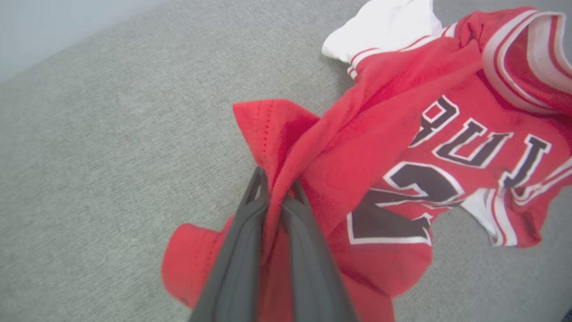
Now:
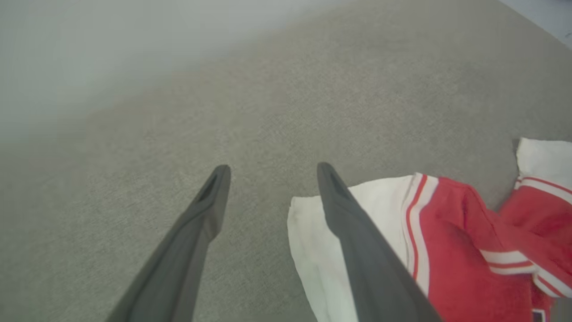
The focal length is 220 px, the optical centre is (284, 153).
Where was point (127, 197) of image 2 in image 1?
[65, 119]
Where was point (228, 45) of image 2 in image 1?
out of view
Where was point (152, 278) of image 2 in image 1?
on the gripper
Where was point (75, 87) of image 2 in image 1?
[45, 42]
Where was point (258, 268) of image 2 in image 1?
[187, 180]
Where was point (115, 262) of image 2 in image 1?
[45, 178]
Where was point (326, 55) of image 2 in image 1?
out of view
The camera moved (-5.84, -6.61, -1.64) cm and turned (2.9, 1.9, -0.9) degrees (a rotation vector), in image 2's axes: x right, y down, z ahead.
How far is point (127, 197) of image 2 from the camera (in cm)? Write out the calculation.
Same point in image 1: (65, 119)
Lens distortion: too large to triangulate
Depth ≈ 20.4 cm
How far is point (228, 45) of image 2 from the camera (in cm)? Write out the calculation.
Same point in image 1: out of view, so can't triangulate
Depth ≈ 46.8 cm
